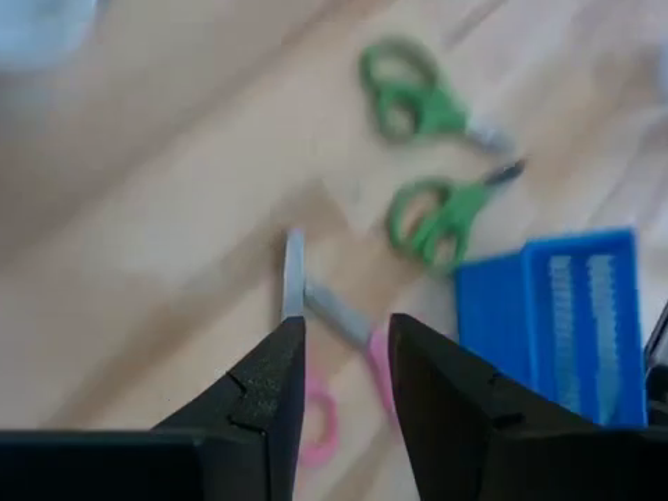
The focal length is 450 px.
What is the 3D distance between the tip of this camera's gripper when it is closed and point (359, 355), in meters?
0.140

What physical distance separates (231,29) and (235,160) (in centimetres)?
6.1

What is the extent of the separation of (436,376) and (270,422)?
0.101 feet

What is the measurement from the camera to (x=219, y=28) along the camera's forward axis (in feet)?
0.667

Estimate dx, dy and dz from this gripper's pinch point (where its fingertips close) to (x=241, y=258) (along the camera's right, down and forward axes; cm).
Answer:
(-4.7, -1.6, 9.8)

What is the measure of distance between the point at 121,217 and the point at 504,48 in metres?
0.277

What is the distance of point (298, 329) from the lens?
0.315 feet

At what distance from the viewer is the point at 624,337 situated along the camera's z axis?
0.289 meters

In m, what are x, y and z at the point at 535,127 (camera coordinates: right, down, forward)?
(0.145, -0.089, 0.336)

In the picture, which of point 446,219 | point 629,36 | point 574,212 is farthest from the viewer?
point 629,36

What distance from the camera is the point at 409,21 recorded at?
269mm

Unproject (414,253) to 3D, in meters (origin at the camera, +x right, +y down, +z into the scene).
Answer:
(0.046, 0.002, 0.266)

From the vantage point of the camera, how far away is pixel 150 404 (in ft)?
0.604

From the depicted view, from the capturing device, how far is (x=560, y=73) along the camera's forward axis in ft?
1.163

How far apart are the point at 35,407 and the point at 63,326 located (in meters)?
0.031

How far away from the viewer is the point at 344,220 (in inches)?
9.46

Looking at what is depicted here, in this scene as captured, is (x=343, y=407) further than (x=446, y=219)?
No

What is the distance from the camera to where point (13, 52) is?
0.520 feet

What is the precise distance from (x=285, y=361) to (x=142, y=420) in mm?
136

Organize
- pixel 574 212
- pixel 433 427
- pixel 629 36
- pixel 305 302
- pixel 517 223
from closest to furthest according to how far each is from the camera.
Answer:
pixel 433 427 → pixel 305 302 → pixel 517 223 → pixel 574 212 → pixel 629 36

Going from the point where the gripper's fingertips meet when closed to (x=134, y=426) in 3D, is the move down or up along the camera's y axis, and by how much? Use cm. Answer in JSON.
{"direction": "down", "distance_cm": 5.3}

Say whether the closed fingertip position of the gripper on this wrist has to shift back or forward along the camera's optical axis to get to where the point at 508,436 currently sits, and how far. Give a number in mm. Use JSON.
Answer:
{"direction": "back", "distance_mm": 54}

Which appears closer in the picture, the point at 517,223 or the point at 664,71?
the point at 517,223

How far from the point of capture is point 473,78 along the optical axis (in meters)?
0.300

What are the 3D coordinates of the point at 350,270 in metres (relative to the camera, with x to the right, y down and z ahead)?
(0.008, 0.011, 0.242)

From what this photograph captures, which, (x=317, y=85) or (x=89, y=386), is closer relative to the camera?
(x=89, y=386)

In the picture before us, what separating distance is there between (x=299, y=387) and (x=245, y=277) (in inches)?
5.09
